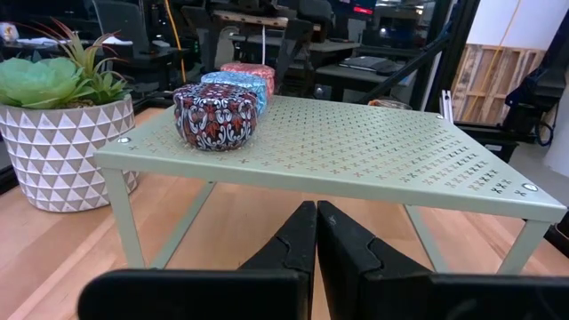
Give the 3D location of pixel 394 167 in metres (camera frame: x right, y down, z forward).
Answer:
(0.079, 0.004, 0.211)

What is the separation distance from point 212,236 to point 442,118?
306 mm

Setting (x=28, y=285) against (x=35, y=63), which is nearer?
(x=28, y=285)

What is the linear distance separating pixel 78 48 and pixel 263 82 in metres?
0.259

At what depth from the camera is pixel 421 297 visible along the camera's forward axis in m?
0.037

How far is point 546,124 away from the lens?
76.4cm

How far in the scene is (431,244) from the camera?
0.344m

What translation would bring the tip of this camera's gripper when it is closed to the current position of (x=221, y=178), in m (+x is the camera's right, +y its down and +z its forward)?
(-0.053, -0.009, 0.078)

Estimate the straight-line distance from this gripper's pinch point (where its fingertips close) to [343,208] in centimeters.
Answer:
29.6

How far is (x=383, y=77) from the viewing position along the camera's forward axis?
48.39 inches

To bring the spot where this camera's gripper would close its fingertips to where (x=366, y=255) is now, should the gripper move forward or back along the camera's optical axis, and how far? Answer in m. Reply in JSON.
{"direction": "back", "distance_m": 0.045}

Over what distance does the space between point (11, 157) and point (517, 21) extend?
3.180 meters

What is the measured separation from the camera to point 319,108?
0.332m

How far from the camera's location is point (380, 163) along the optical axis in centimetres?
21.4

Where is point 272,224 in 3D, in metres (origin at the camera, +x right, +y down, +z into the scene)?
(-0.017, 0.075, 0.349)

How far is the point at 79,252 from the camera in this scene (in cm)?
28.3

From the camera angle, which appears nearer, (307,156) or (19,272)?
(307,156)

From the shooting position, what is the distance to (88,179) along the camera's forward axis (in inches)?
12.78

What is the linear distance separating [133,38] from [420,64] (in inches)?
75.86

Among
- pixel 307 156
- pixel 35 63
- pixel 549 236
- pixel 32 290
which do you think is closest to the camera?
pixel 307 156

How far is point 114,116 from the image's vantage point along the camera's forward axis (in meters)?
0.318

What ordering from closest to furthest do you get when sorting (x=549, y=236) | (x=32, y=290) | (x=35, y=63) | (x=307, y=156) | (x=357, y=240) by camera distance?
(x=357, y=240), (x=307, y=156), (x=32, y=290), (x=35, y=63), (x=549, y=236)

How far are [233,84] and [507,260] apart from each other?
0.248 meters

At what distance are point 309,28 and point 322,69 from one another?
981 mm

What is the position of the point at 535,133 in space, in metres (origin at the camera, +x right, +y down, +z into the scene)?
(0.682, -0.079, 0.780)

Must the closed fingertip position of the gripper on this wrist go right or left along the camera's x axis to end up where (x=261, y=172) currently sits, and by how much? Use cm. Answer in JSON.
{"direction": "left", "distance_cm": 2.6}
